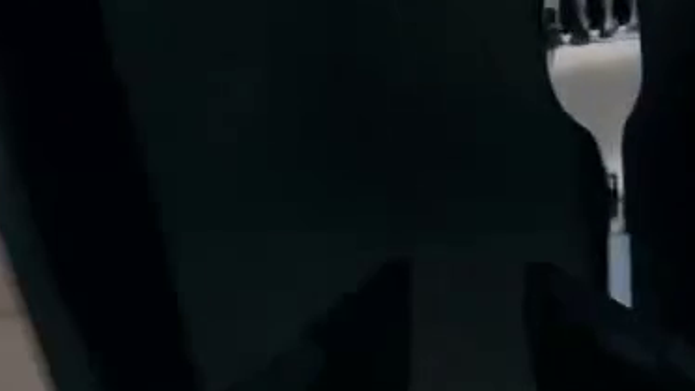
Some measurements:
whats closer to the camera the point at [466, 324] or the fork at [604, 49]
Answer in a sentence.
Of the point at [466, 324] and the fork at [604, 49], the lower depth value goes to the fork at [604, 49].
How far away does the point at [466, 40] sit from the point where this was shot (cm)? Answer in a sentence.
The distance between the lens and the point at [466, 40] is 12.3 cm.
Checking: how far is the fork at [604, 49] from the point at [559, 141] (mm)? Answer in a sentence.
Between the fork at [604, 49] and the point at [559, 141], the distance is 22 mm.
